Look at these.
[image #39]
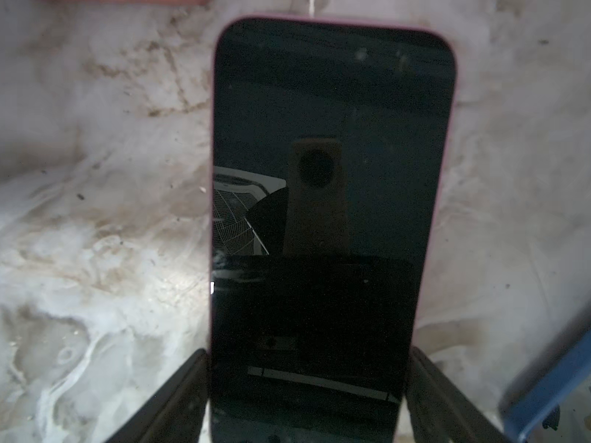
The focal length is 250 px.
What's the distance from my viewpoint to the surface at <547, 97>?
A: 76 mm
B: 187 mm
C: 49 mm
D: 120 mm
A
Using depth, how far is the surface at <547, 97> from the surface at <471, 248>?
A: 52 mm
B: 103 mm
A
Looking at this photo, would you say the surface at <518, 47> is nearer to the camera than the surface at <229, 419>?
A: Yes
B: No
A
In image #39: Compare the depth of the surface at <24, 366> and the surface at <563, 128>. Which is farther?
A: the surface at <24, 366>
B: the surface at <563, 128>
A
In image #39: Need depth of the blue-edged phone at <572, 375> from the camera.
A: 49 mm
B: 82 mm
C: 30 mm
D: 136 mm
B
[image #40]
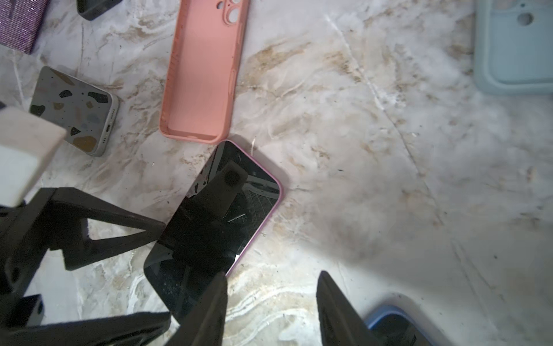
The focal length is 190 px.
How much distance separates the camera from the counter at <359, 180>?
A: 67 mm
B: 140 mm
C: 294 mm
B
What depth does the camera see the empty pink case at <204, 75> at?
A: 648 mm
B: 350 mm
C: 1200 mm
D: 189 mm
D
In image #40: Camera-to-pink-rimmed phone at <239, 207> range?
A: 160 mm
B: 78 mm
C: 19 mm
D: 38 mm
A
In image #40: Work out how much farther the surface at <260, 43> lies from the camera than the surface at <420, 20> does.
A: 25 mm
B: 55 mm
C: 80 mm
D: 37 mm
D
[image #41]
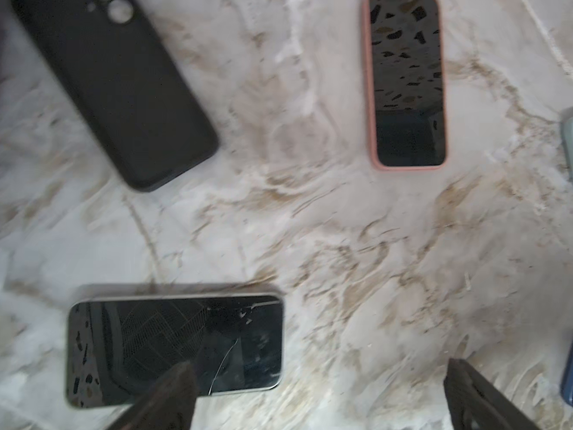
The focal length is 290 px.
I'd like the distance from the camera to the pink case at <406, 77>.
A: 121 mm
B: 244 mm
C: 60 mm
B
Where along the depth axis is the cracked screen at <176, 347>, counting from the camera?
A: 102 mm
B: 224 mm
B
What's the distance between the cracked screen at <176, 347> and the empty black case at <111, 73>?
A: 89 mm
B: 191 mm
B
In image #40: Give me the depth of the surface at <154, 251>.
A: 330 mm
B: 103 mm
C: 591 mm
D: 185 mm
D
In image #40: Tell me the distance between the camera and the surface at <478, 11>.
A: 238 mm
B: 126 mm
B
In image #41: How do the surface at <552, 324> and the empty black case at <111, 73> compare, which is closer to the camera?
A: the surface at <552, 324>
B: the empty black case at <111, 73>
B
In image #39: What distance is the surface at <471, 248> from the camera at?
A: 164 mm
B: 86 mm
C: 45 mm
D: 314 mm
B
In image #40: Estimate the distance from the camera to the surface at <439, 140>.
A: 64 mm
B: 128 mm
B
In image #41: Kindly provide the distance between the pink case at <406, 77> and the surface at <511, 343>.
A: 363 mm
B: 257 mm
B
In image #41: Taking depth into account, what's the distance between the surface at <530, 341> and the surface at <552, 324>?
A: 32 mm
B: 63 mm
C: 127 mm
A
